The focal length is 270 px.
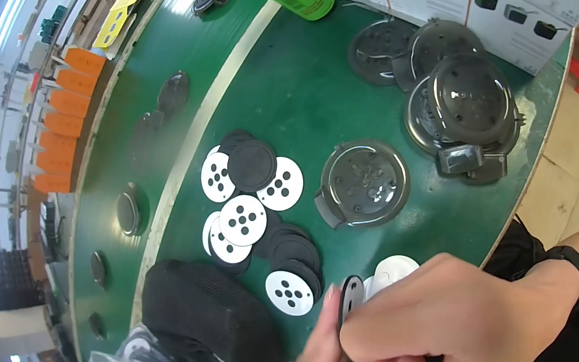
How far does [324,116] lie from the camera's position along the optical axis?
31.0 cm

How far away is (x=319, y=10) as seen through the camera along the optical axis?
299mm

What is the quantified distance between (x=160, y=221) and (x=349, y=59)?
0.38 meters

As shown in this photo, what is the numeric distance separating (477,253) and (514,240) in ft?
0.58

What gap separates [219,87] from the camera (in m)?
0.39

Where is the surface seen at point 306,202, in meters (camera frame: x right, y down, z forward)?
(0.019, 0.025, 0.310)

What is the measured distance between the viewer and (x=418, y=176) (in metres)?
0.26

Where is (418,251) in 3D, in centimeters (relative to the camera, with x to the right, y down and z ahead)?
(13.1, 7.4, 25.0)

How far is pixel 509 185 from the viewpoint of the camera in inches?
8.23

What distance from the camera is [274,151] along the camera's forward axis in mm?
331

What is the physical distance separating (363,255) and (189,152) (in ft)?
0.97

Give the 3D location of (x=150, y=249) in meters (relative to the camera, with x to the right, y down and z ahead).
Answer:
(-0.256, 0.120, 0.436)

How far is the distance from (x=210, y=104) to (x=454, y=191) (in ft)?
1.14

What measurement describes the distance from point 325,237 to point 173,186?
0.27 m

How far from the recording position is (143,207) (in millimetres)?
458

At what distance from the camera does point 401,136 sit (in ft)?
0.88

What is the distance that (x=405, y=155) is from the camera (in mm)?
264
